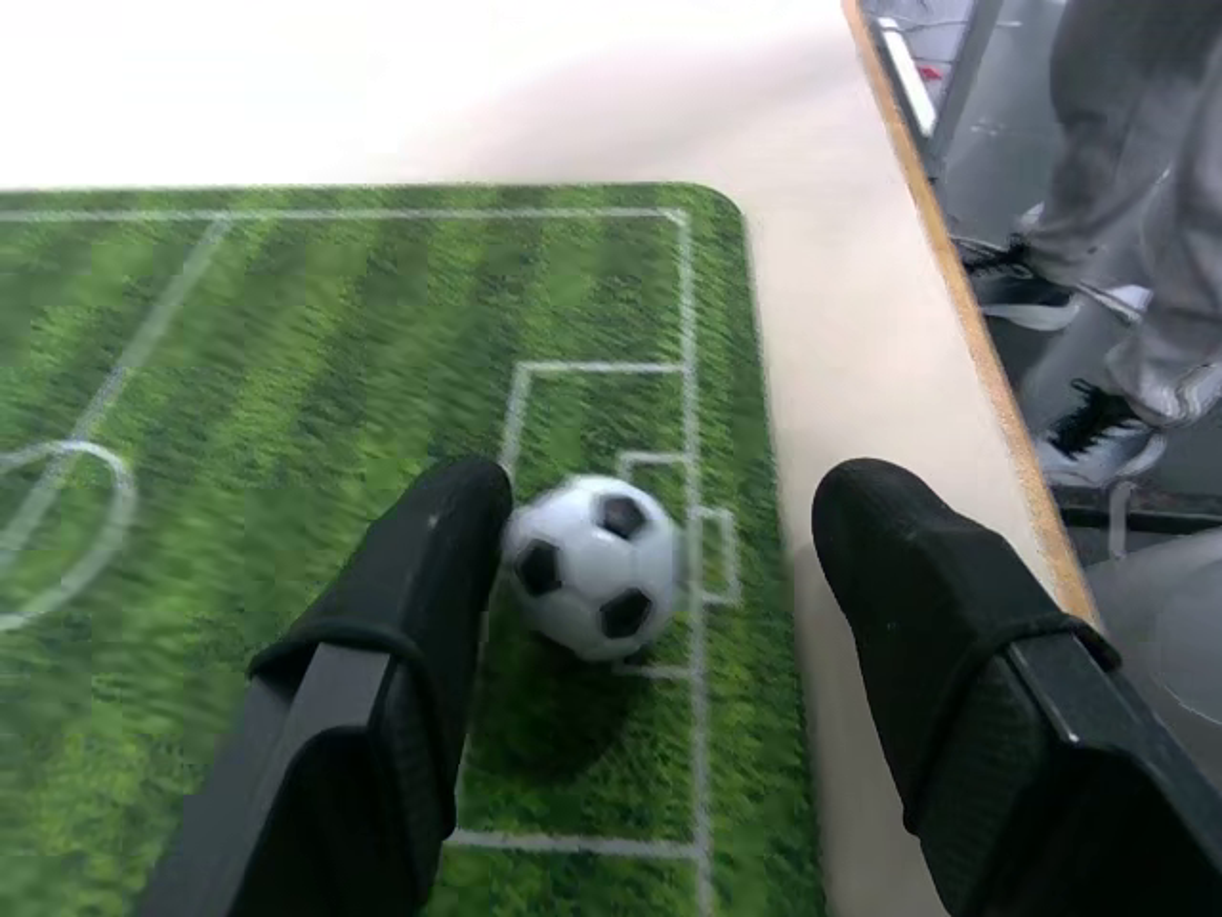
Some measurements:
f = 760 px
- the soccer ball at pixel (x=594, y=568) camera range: 0.085 metres
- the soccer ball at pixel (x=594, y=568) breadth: 0.021 metres
